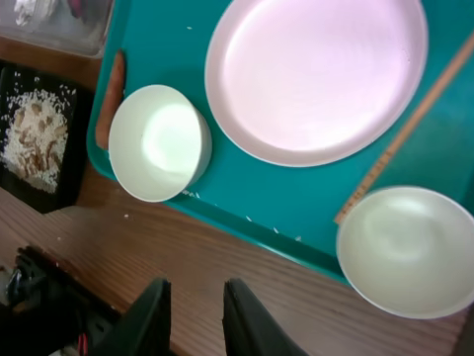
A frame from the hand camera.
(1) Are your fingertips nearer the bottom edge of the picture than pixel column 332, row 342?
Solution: no
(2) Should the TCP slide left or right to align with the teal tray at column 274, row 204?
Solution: right
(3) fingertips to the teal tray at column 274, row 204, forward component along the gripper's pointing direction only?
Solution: 8.0 in
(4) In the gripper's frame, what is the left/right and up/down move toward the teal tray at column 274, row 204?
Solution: right 3.0 in; down 3.3 in
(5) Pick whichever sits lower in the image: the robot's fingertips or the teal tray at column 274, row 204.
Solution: the robot's fingertips
